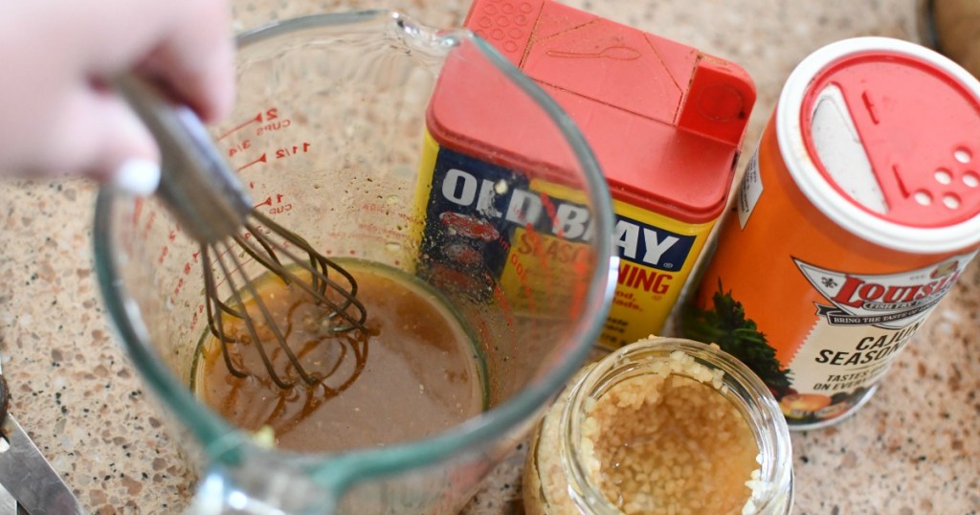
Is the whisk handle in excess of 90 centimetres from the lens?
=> no
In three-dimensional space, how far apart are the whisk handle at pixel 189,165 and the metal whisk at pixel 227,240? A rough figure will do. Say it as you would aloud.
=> five centimetres
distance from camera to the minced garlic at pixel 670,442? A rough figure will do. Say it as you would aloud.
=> fifty-one centimetres
